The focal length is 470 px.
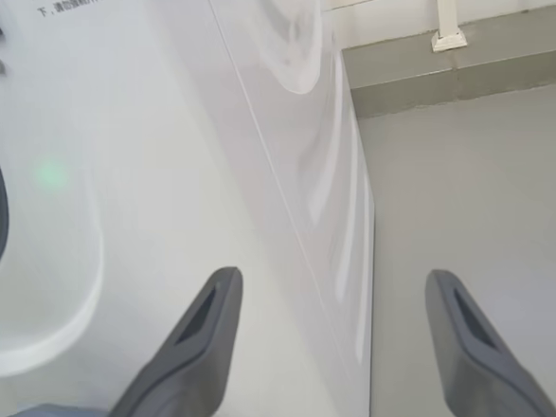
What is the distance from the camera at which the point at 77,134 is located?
224mm

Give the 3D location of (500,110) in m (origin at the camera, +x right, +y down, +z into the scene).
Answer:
(0.422, -0.186, 0.851)

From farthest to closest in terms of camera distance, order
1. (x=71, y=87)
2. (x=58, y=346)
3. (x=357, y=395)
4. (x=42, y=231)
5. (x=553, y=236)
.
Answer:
(x=553, y=236), (x=357, y=395), (x=58, y=346), (x=42, y=231), (x=71, y=87)

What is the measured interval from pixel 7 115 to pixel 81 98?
0.062 meters

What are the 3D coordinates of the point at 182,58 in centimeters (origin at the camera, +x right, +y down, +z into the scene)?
(-3.7, -5.9, 18.6)

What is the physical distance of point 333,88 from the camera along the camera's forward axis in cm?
49.1

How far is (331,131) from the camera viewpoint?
450 mm

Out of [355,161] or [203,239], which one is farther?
[355,161]

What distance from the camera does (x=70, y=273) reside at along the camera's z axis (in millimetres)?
312

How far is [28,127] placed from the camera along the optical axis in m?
0.240

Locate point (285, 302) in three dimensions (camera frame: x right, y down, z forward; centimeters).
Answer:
(0.4, 5.5, 27.0)

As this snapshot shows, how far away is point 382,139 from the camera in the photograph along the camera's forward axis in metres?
0.885

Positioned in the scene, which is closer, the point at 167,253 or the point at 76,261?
the point at 167,253

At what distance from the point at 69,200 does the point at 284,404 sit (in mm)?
206

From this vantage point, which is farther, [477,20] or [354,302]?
[477,20]

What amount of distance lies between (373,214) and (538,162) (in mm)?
278

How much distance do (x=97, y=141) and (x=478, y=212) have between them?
1.894 feet

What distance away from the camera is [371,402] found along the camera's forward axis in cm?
48.4

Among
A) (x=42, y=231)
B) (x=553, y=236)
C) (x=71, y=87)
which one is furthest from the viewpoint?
(x=553, y=236)

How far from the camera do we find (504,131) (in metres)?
0.793

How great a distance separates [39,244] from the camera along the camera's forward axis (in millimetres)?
302
